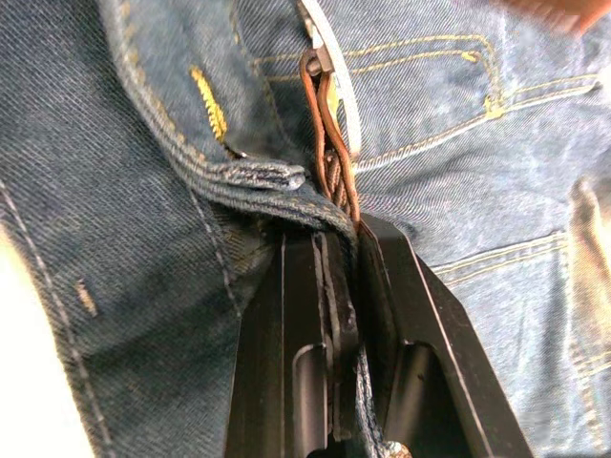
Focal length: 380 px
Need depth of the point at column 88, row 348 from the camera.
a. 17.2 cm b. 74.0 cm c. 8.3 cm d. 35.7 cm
c. 8.3 cm
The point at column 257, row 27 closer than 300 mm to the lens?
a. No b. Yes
b. Yes
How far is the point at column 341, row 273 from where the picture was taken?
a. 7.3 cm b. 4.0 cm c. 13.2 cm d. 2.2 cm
a. 7.3 cm
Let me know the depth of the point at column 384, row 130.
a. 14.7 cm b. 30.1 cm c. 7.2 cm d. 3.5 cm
a. 14.7 cm
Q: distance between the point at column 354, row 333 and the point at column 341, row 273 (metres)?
0.012 m.
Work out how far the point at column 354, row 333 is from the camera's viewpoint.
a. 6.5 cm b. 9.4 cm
a. 6.5 cm
